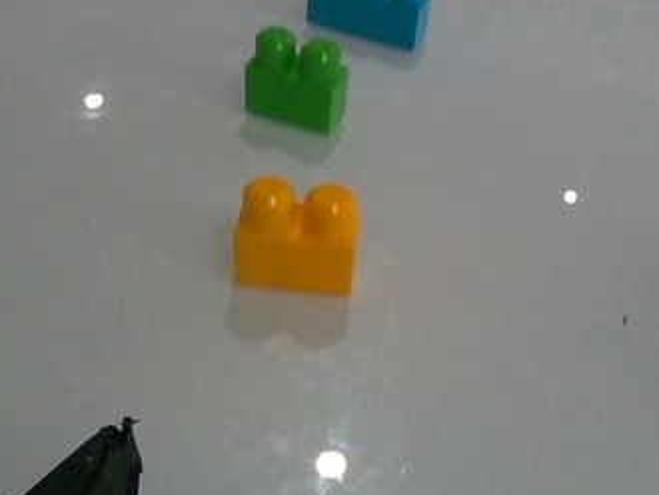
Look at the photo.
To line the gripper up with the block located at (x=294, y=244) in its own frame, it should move 0.05 metres to the left and 0.13 metres down.
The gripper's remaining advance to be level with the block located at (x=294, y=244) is 0.28 metres.
